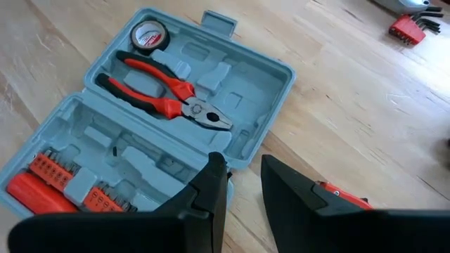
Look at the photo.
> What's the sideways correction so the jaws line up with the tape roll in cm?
left: 9.8 centimeters
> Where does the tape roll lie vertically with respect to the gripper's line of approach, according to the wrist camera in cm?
up: 6.1 centimeters
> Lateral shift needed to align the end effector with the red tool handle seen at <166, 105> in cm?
left: 7.0 centimeters
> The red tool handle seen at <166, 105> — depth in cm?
~23.2 centimeters
